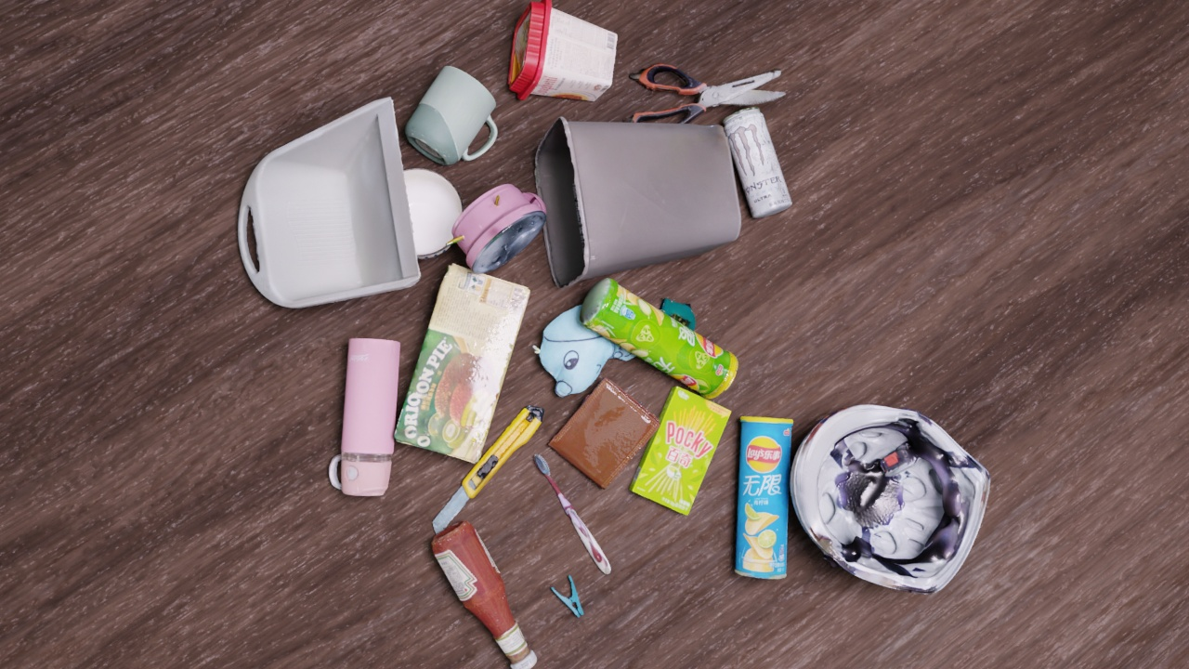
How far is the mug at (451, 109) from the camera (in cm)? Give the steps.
Edges: (480, 83), (428, 159)
Actual size across the line of sight: about 12.3 cm
Size in the image = sqrt((480 - 428)^2 + (159 - 83)^2) = 92 px
Focal length: about 850 px
Depth = focal length * actual size / size in the image = 850 * 12.3 / 92 = 113.6 cm
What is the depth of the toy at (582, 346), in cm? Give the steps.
Edges: (556, 395), (624, 349)
Actual size across the line of sight: about 11.0 cm
Size in the image = sqrt((624 - 556)^2 + (395 - 349)^2) = 82 px
Depth = focal length * actual size / size in the image = 850 * 11.0 / 82 = 114.0 cm
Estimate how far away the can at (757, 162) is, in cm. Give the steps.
Edges: (739, 110), (773, 214)
Actual size across the line of sight: about 15.4 cm
Size in the image = sqrt((773 - 739)^2 + (214 - 110)^2) = 109 px
Depth = focal length * actual size / size in the image = 850 * 15.4 / 109 = 120.1 cm
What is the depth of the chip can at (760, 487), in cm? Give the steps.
Edges: (766, 417), (760, 578)
Actual size across the line of sight: about 21.8 cm
Size in the image = sqrt((766 - 760)^2 + (578 - 417)^2) = 161 px
Depth = focal length * actual size / size in the image = 850 * 21.8 / 161 = 115.1 cm
